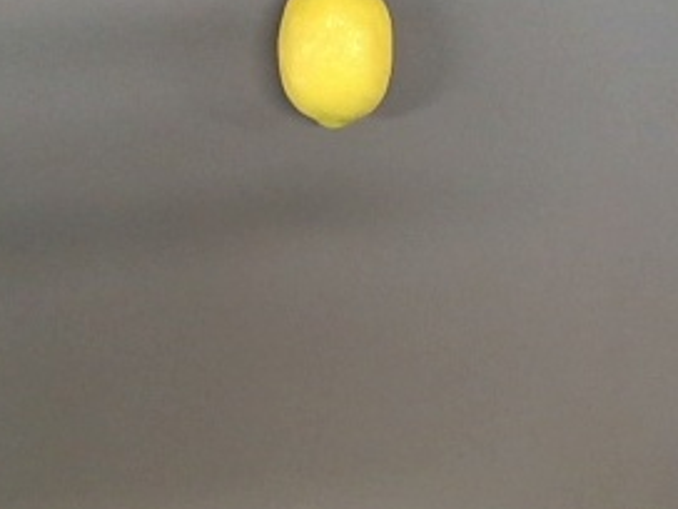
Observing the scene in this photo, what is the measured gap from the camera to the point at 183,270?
621 millimetres

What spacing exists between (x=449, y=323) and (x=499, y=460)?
0.108 meters

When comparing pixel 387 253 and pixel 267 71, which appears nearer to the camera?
pixel 267 71

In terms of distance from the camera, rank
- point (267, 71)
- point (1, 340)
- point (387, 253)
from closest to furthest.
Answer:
point (267, 71) → point (387, 253) → point (1, 340)

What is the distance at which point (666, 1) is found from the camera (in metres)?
0.535

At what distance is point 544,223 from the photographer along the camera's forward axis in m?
0.592

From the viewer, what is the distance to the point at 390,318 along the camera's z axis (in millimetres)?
623

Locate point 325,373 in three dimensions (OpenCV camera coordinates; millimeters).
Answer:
(-8, 77, 641)

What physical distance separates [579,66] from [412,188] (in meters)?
0.124

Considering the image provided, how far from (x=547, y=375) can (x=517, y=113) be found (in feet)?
0.584

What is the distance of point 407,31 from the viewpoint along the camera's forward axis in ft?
1.814

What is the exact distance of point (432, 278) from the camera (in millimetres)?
611

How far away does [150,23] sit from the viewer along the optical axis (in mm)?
563

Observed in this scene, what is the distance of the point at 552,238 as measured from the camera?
595 millimetres

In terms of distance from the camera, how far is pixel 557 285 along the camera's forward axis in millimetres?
607

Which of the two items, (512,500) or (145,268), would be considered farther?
(512,500)

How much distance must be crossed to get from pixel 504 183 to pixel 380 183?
0.250 feet

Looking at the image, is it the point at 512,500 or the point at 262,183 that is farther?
the point at 512,500

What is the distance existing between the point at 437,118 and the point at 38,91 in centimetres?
23.8

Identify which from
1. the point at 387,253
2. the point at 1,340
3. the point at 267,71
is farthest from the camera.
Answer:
the point at 1,340

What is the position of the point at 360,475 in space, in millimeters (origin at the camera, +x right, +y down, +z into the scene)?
(16, 149, 670)

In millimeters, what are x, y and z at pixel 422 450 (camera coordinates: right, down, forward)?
(58, 131, 659)

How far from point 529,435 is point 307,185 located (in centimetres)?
22.7
